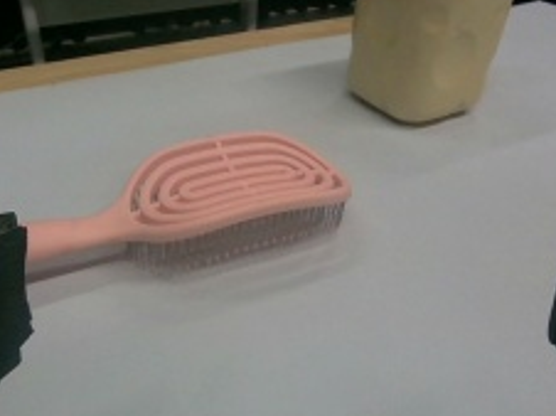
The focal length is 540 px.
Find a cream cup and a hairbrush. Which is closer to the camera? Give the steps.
Cream cup: pixel (434, 25), depth ≈ 33.6 cm
Hairbrush: pixel (210, 200), depth ≈ 24.9 cm
Depths: 24.9 < 33.6
Answer: hairbrush
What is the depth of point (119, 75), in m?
0.442
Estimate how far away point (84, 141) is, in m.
0.354
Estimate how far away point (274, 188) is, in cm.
26.0
